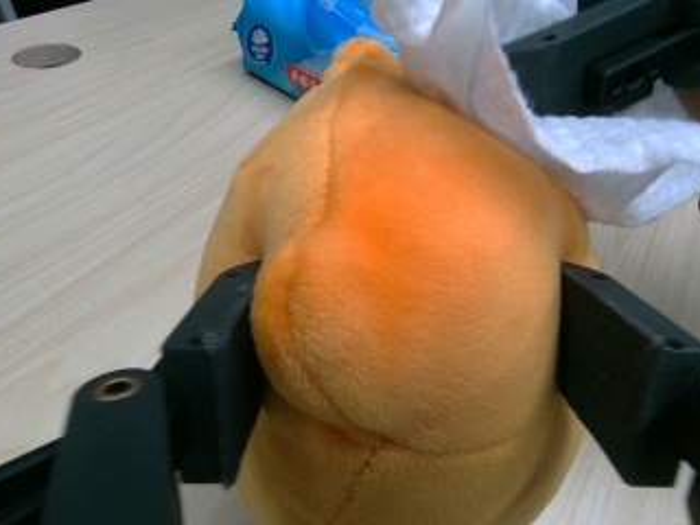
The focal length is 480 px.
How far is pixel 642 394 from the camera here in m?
0.068

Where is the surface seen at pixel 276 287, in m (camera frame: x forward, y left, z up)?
(0.076, 0.011, -0.004)

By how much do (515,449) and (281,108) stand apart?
32.4cm

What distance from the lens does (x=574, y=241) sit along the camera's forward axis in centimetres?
9.6

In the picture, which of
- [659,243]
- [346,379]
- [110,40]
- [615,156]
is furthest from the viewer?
[110,40]

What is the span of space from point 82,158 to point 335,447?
0.290 metres

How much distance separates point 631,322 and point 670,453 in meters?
0.020

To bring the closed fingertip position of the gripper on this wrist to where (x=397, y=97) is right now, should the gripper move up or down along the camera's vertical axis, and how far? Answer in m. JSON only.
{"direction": "up", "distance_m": 0.038}

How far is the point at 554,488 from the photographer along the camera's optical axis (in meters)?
0.095

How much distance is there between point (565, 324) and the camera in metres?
0.087

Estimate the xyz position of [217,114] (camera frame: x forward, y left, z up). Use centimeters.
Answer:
(34.4, 9.4, 10.6)

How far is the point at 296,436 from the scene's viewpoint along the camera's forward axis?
3.18 inches

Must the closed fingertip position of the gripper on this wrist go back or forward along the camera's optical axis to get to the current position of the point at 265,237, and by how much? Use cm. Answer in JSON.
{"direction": "back", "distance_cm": 2.4}

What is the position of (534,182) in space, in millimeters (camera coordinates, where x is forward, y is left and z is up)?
(96, -38, 16)

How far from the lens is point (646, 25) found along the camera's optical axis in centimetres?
9.9

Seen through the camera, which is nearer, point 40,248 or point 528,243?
point 528,243

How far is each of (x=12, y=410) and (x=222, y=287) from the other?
0.155 metres

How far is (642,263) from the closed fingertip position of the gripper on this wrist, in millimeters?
213

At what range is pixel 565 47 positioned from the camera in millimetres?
93

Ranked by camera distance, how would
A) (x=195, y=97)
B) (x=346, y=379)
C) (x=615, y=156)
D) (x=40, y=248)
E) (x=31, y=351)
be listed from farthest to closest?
(x=195, y=97)
(x=40, y=248)
(x=31, y=351)
(x=615, y=156)
(x=346, y=379)

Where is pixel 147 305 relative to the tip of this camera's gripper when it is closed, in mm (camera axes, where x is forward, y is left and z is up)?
(110, 107, -12)

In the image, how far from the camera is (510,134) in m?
0.095

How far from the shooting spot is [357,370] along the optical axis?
2.78 inches

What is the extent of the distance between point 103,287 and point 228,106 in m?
0.180

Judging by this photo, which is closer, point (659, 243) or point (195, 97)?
point (659, 243)

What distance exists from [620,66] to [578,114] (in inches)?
0.48

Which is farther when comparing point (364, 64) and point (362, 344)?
point (364, 64)
